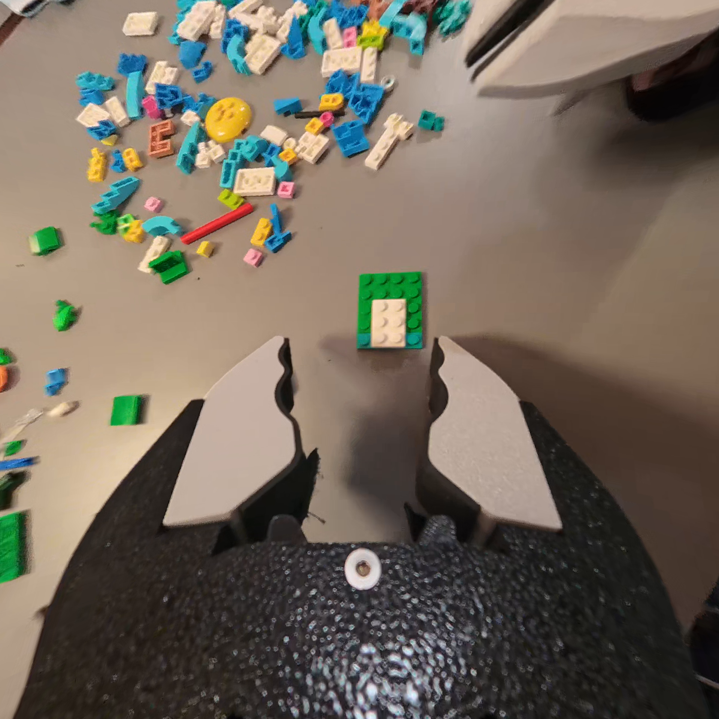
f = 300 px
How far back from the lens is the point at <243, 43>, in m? It's 0.21 meters away.
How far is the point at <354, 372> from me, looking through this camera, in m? Its depth is about 0.15 meters.
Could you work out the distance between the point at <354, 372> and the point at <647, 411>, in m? I'd say 0.13 meters.
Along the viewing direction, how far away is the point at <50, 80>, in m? 0.24 meters or so.
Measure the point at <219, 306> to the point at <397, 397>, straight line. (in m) About 0.11 meters, straight-line.
